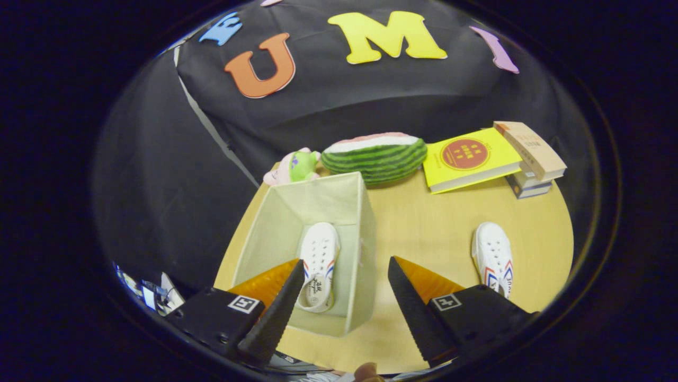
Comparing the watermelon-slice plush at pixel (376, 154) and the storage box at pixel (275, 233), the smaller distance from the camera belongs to the storage box.
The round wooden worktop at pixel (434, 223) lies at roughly 33.0 centimetres from the camera.
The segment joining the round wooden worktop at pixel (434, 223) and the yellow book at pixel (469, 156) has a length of 20.8 centimetres.
